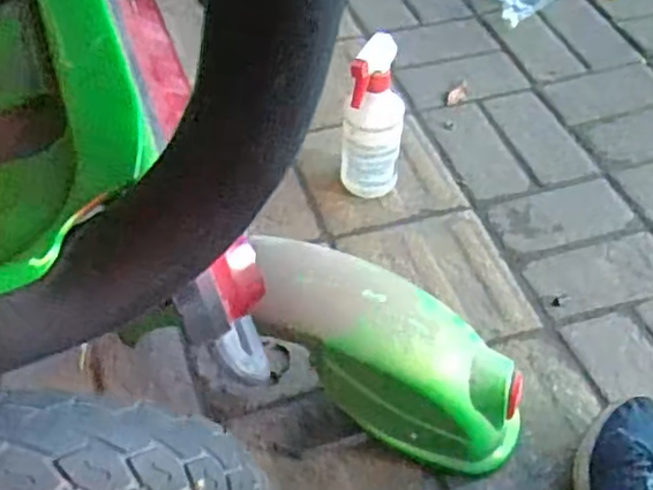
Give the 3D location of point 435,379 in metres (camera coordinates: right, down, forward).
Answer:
(0.092, 0.114, 0.610)

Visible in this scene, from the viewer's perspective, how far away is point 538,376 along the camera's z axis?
794mm

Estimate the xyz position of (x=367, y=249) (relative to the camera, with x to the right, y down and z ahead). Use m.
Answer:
(0.050, 0.006, 0.890)

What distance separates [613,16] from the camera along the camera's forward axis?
1.256 m

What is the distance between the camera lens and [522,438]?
0.728 meters

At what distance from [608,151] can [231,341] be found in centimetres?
94.8

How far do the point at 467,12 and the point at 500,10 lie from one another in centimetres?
5.3

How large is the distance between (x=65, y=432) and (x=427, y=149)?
2.577 feet

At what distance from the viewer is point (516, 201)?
0.964m

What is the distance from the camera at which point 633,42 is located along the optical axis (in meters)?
1.218

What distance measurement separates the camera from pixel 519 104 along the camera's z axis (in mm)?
1096

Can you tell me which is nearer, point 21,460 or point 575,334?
point 21,460

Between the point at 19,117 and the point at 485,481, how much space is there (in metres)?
0.640

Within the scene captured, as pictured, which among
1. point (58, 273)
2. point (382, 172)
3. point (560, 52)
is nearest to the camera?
point (58, 273)

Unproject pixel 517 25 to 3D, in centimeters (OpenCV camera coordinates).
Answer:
(31.1, -35.5, 121.8)

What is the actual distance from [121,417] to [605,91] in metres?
0.996

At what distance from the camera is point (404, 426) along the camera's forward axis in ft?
2.187

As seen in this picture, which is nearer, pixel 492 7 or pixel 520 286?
pixel 520 286

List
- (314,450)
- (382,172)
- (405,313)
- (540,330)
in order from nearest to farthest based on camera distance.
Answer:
(405,313) < (314,450) < (540,330) < (382,172)

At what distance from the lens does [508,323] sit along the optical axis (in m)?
0.833

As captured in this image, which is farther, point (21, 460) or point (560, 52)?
point (560, 52)

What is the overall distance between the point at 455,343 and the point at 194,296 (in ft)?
1.563

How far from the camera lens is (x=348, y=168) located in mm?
923
